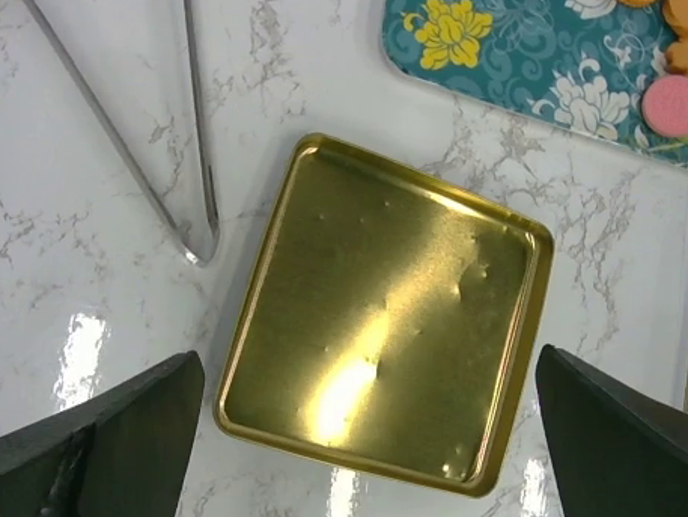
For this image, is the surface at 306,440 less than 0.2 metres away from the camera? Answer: No
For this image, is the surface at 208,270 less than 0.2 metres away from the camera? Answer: No
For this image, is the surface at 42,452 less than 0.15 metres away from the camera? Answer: Yes
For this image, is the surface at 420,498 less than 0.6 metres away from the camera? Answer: Yes
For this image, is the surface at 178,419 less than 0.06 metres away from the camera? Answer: No
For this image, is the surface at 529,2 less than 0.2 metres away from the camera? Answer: No
